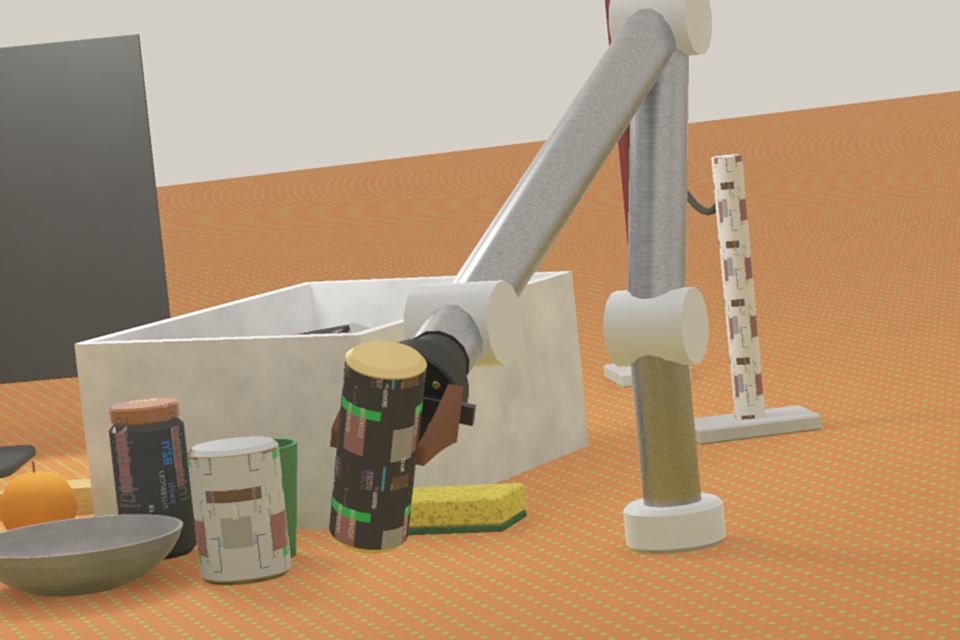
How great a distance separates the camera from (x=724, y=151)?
272.77 inches

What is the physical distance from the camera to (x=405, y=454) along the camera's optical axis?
2.191m

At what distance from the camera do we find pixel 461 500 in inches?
111.59

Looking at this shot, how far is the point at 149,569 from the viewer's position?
8.998ft

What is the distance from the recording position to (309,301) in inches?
132.05

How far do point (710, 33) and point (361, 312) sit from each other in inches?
28.33

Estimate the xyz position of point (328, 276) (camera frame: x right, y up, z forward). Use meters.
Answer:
(-0.232, 0.067, 5.147)

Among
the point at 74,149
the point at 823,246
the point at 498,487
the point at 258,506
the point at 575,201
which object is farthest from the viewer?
the point at 823,246

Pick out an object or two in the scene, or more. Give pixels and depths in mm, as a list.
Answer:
- can (239, 510): 2696 mm
- bowl (85, 567): 2687 mm

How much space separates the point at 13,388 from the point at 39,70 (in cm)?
79.9

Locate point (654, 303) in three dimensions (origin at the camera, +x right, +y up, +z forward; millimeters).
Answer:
(138, 13, 2648)

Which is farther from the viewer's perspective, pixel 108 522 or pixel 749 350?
pixel 749 350

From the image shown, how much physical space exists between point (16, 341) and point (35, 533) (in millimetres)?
658

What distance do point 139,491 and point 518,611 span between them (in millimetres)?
477

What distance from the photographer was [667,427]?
2.659 metres

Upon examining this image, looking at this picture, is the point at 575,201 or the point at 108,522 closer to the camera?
the point at 575,201

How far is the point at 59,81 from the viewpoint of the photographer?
3431 millimetres

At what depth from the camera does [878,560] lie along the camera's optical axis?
100.34 inches
